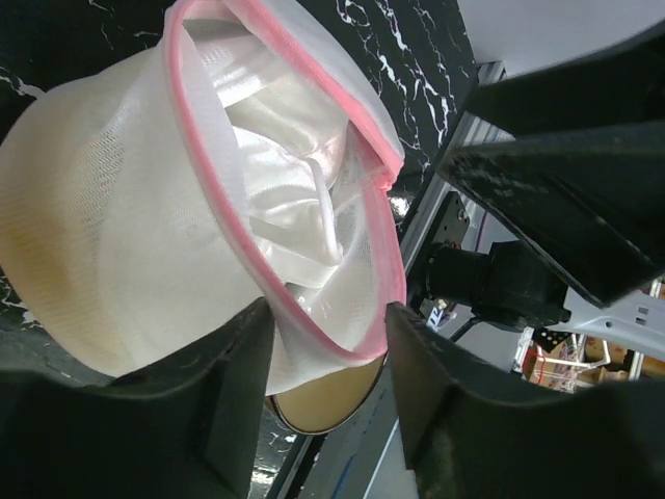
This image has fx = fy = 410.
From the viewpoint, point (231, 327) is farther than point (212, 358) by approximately 0.022 m.
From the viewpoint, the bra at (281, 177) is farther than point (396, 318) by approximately 0.081 m.
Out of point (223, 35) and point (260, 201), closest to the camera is point (223, 35).
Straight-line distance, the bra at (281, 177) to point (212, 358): 0.131 m.
